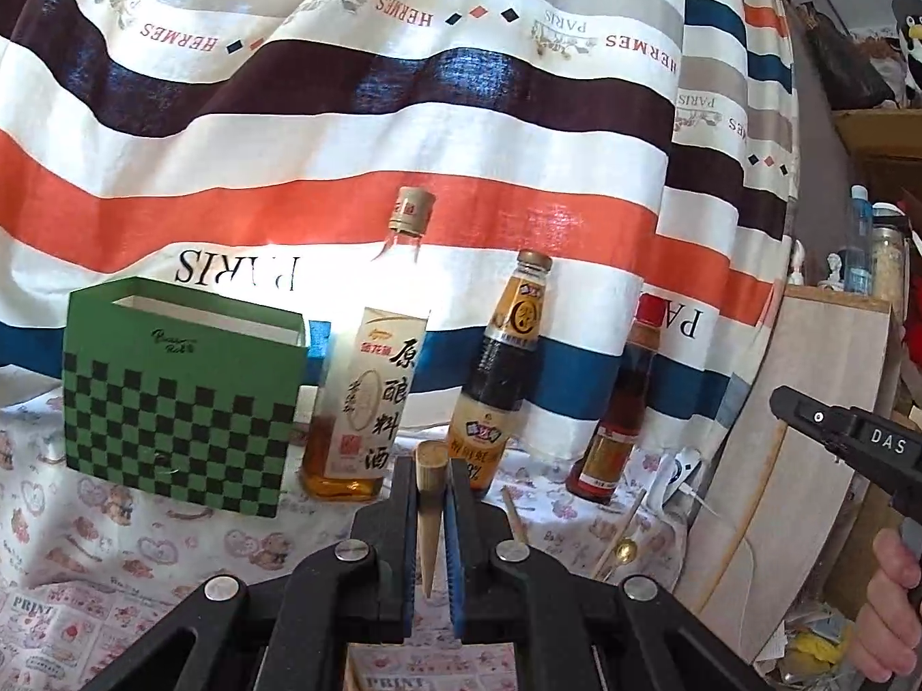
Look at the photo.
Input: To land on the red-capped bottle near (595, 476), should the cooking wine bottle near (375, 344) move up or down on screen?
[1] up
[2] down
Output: 2
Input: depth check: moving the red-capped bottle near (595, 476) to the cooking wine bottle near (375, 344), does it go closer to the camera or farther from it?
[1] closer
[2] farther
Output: 1
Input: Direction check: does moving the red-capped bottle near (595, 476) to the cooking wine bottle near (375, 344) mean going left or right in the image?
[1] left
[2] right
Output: 1
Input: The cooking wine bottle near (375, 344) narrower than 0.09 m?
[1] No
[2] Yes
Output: 2
